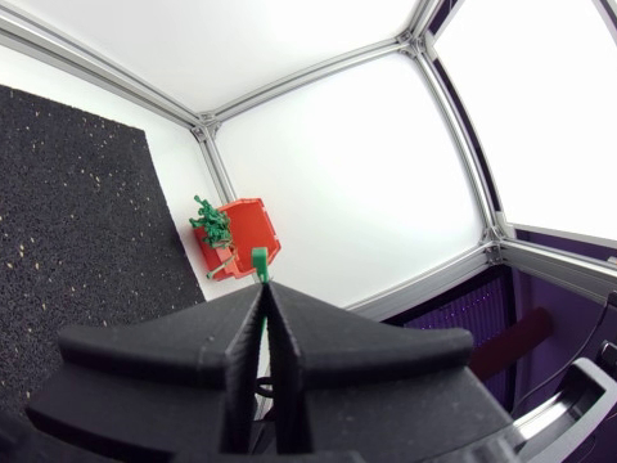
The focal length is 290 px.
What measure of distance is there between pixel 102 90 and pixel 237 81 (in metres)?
0.405

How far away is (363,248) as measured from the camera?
87.8cm

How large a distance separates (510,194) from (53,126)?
3.351ft

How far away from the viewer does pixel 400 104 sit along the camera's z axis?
2.690ft

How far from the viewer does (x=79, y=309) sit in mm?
214

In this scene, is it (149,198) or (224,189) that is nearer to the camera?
(149,198)

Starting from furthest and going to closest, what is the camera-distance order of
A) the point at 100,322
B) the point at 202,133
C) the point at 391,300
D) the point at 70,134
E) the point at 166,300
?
the point at 391,300 > the point at 202,133 > the point at 166,300 > the point at 70,134 > the point at 100,322

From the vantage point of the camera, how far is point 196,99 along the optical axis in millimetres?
688

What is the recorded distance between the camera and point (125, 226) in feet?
1.109

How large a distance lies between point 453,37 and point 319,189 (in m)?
0.609

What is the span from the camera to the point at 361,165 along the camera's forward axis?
2.781 ft

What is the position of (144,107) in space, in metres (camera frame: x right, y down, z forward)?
(-0.353, -0.271, 0.523)

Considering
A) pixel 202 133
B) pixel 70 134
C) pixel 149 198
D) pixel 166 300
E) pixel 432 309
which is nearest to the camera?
pixel 70 134

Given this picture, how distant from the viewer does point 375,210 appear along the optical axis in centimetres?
86.3

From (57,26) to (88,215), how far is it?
295 millimetres

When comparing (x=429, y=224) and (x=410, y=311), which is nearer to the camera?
(x=429, y=224)

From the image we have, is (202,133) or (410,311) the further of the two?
(410,311)

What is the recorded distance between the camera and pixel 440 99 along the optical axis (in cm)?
79.5

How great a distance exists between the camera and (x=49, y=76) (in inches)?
9.32

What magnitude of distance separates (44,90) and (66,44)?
8.3 centimetres

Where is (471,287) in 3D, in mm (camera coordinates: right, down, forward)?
(1631, 571, 2549)

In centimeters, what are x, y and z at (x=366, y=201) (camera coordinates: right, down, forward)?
(17.7, -8.8, 86.0)

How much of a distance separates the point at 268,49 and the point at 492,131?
646 mm
